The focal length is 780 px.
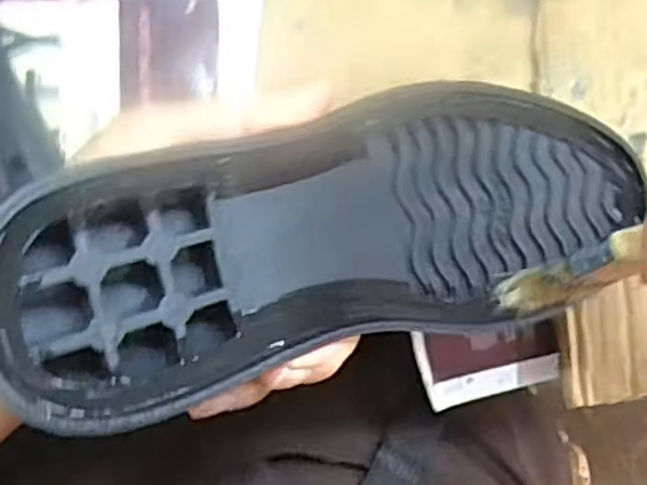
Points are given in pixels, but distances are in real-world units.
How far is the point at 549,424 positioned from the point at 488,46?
240 millimetres

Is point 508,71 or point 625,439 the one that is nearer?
point 508,71

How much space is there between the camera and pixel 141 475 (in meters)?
0.330

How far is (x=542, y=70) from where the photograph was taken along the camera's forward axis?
35.9cm

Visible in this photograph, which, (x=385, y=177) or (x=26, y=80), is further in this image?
(x=26, y=80)

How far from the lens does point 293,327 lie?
0.228m

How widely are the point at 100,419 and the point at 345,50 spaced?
0.693 ft

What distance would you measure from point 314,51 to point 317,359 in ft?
0.533

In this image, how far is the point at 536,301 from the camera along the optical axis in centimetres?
27.9

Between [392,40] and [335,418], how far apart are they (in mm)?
176

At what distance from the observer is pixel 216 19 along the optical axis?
0.351 meters

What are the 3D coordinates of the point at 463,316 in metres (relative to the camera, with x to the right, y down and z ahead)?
(0.049, 0.026, 0.272)

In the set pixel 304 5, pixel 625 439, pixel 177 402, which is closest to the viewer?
pixel 177 402

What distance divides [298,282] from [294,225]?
17mm

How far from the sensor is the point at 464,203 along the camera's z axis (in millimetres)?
273

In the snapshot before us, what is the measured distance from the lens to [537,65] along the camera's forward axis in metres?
0.359

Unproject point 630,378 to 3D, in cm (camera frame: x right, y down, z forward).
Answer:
(14.2, 6.3, 35.8)

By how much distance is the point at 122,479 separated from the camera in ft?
1.095

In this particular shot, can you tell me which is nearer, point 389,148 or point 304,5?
point 389,148

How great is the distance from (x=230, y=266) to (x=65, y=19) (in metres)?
0.194

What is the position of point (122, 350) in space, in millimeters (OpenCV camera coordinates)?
(-53, 29, 210)

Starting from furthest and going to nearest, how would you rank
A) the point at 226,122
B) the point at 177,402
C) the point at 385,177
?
the point at 385,177
the point at 226,122
the point at 177,402

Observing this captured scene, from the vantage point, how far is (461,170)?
274 millimetres
